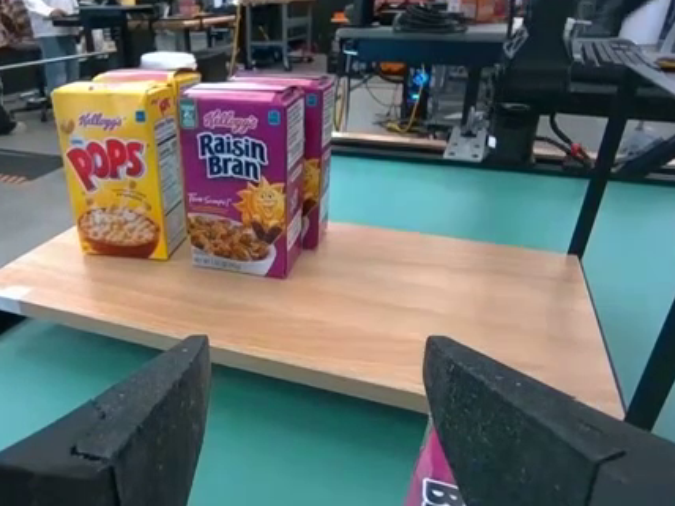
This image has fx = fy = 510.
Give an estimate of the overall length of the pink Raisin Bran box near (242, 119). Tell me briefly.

I'd put the pink Raisin Bran box near (242, 119) at 0.126 metres.

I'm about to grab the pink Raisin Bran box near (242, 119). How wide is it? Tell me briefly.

roughly 0.078 metres

